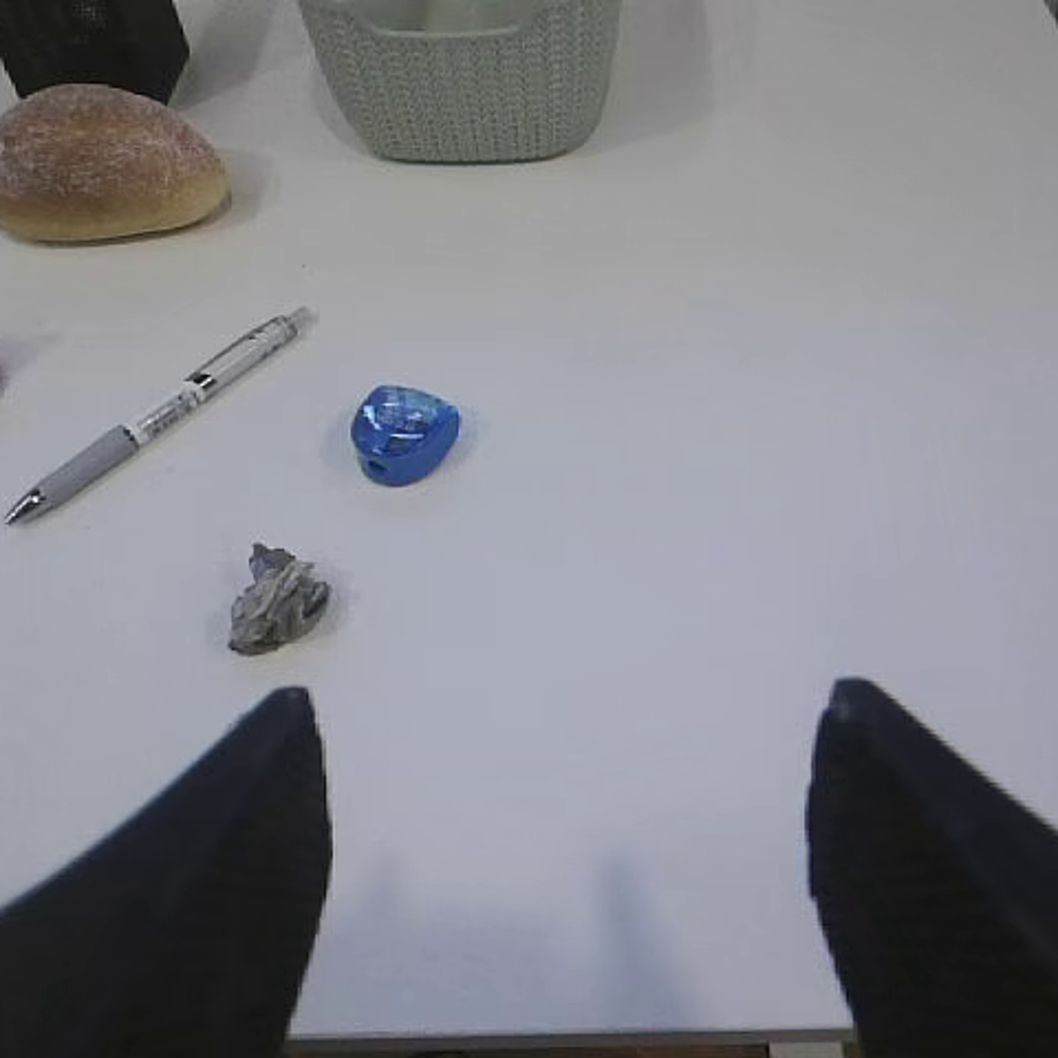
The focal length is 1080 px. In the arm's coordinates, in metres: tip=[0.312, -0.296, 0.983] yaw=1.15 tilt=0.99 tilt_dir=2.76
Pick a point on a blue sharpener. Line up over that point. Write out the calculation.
Blue sharpener: at (406, 430)
Spot straight below the gripper: (588, 992)
Gap right in the picture ≈ -0.064 m
Gap up in the picture ≈ 0.197 m
Picture right, in the arm's axes = (cos(yaw), sin(yaw)) = (cos(1.15), sin(1.15)) = (0.408, 0.913)
Picture up, in the arm's axes = (-sin(yaw), cos(yaw)) = (-0.913, 0.408)
Move = gap right * picture right + gap up * picture up = -0.064 * (0.408, 0.913) + 0.197 * (-0.913, 0.408) = (-0.206, 0.022) m
Goal = tip + move = (0.312, -0.296) + (-0.206, 0.022) = (0.106, -0.274) m
Length of the move = sqrt((-0.206)^2 + 0.022^2) = 0.207 m
Lined up before the move (within 0.02 m)? 0.207 >= 0.02, so no
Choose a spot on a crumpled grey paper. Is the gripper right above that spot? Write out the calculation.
Crumpled grey paper: at (276, 602)
Spot straight below the gripper: (588, 992)
Gap right in the picture ≈ -0.103 m
Gap up in the picture ≈ 0.124 m
Picture right, in the arm's axes = (cos(yaw), sin(yaw)) = (cos(1.15), sin(1.15)) = (0.408, 0.913)
Picture up, in the arm's axes = (-sin(yaw), cos(yaw)) = (-0.913, 0.408)
Move = gap right * picture right + gap up * picture up = -0.103 * (0.408, 0.913) + 0.124 * (-0.913, 0.408) = (-0.155, -0.043) m
Goal = tip + move = (0.312, -0.296) + (-0.155, -0.043) = (0.157, -0.339) m
Length of the move = sqrt((-0.155)^2 + (-0.043)^2) = 0.161 m
Lined up (within 0.02 m)? 0.161 >= 0.02, so no
